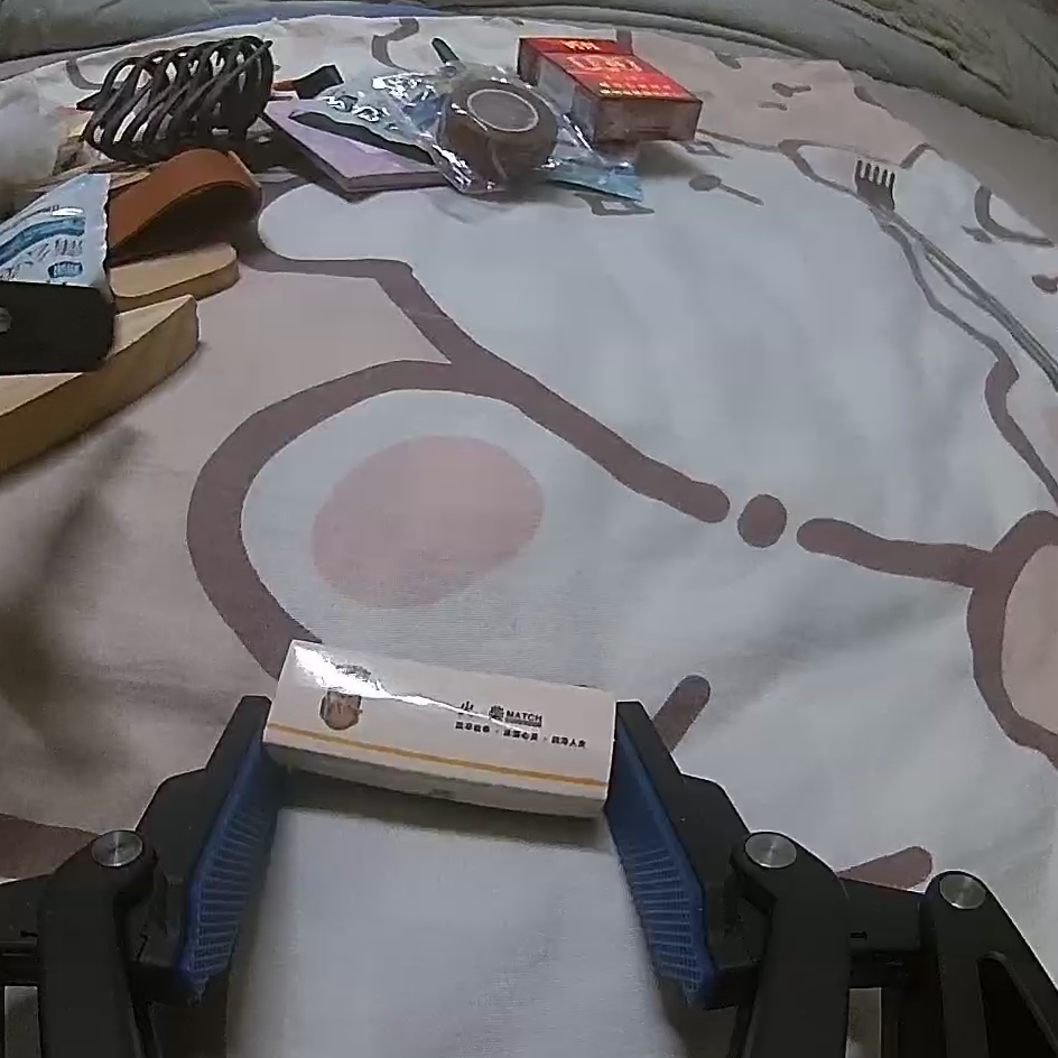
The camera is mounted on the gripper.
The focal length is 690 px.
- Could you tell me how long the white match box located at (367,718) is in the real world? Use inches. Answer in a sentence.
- Taking its longest dimension, the white match box located at (367,718) measures about 2 in.
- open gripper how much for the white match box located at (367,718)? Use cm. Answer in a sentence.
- A gripper closing on the white match box located at (367,718) needs an opening of about 2 cm.
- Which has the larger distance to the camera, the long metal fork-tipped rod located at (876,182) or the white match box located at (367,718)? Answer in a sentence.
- Of the long metal fork-tipped rod located at (876,182) and the white match box located at (367,718), the one with the larger depth is the long metal fork-tipped rod.
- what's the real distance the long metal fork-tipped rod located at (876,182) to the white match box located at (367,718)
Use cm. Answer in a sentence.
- The estimated distance from the white match box located at (367,718) to the long metal fork-tipped rod located at (876,182) is 38 cm.
